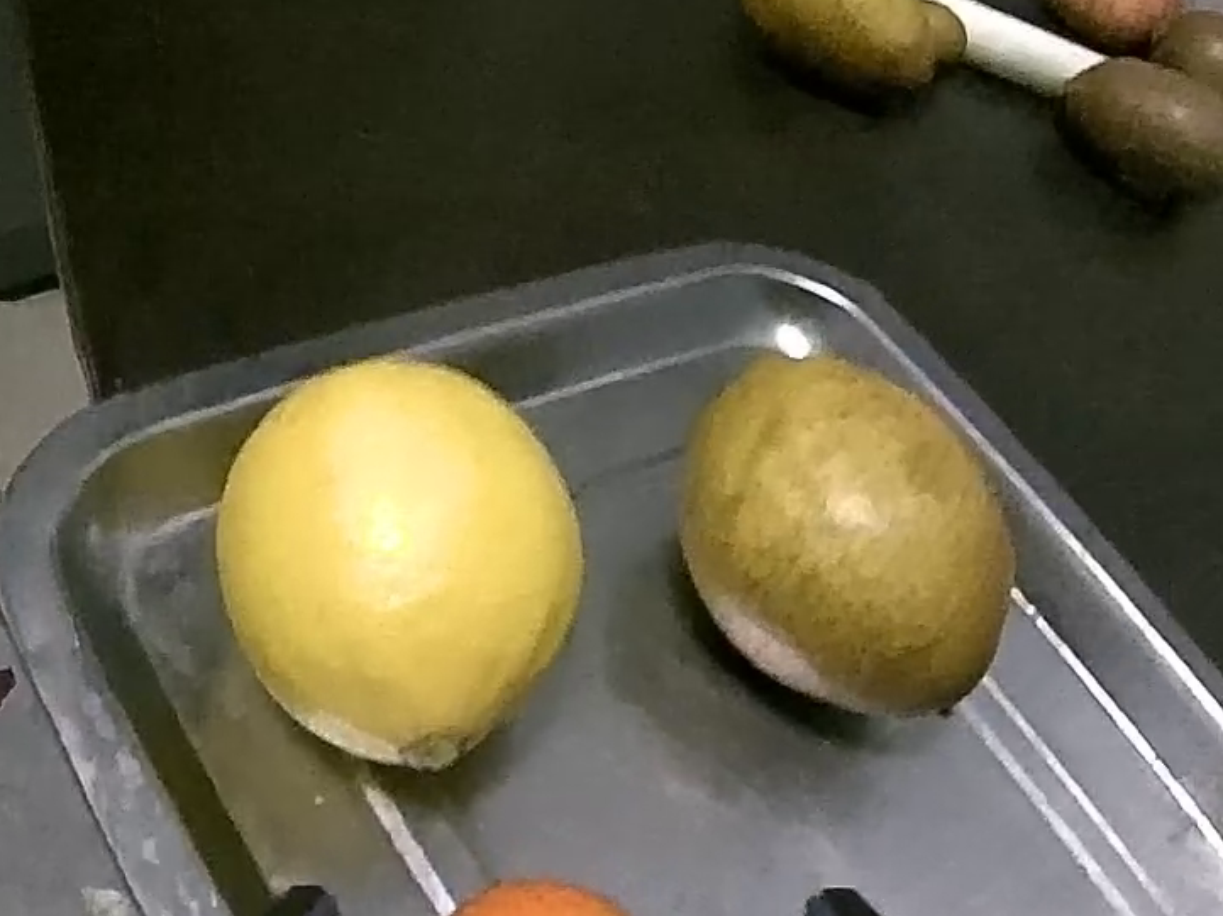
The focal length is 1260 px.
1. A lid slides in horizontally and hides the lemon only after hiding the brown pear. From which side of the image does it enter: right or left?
right
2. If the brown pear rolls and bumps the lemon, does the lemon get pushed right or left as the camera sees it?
left
